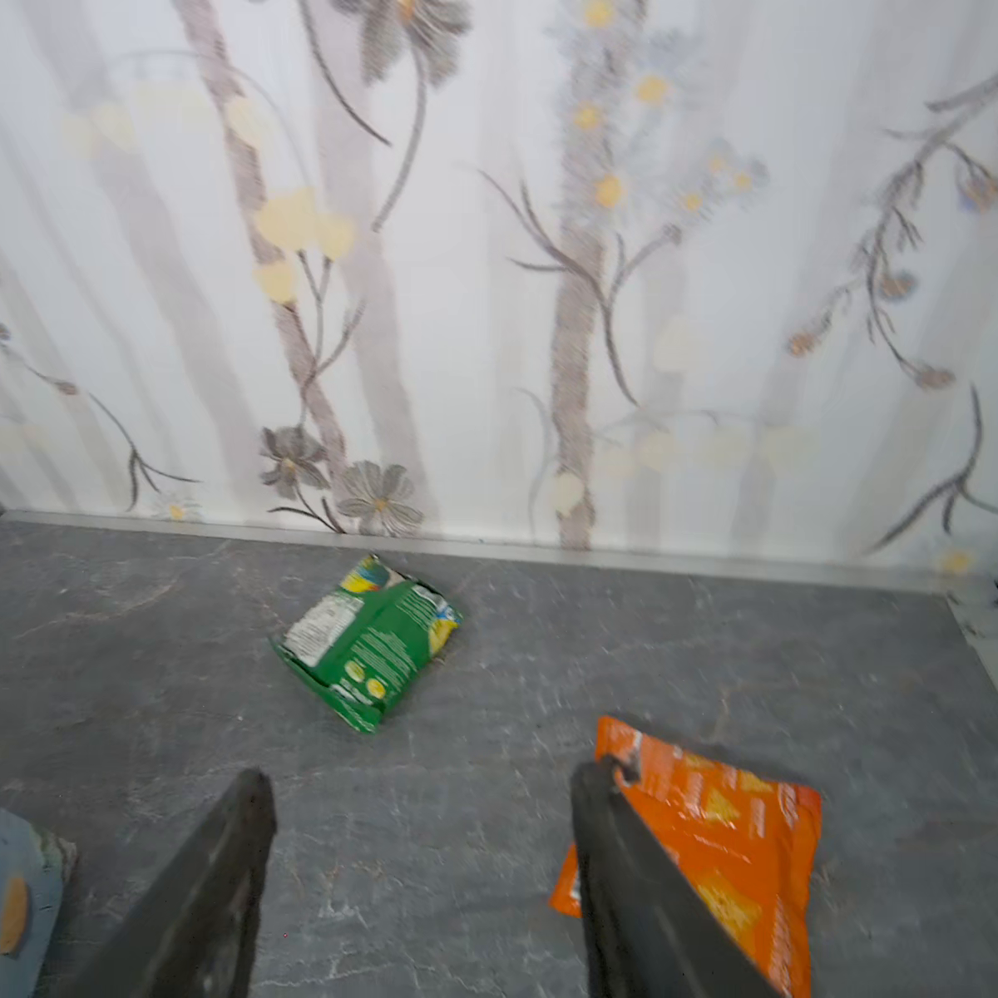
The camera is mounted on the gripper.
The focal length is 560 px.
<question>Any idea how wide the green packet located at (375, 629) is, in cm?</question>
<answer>13.4</answer>
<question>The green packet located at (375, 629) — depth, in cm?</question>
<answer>49.9</answer>
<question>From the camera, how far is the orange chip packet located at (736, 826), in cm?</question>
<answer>35.3</answer>
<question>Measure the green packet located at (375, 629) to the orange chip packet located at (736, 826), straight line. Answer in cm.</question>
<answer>28.8</answer>
